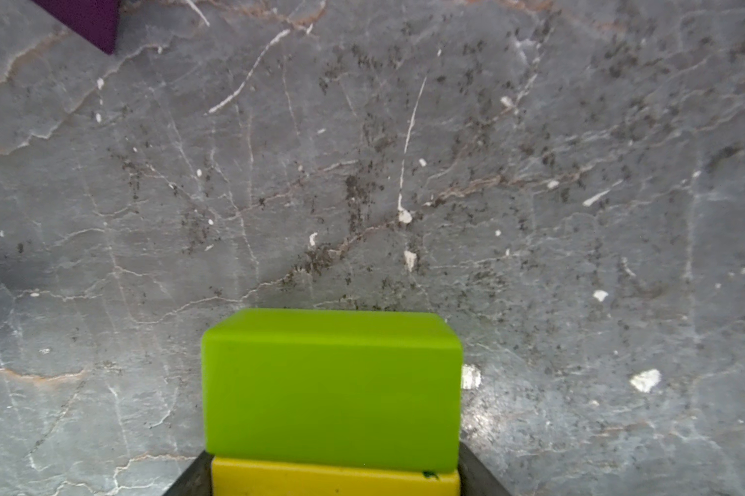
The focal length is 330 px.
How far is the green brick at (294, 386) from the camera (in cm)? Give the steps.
True span ≈ 5.8 cm
Opposite edges: (202, 383), (459, 394)
Span in the image = √((459 − 202)² + (394 − 383)²) = 257 px
Depth = focal length × true span ÷ span in the image = 330 × 5.8 ÷ 257 = 7.4 cm
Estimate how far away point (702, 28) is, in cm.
8.6
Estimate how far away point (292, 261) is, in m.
0.10
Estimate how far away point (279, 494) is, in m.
0.07
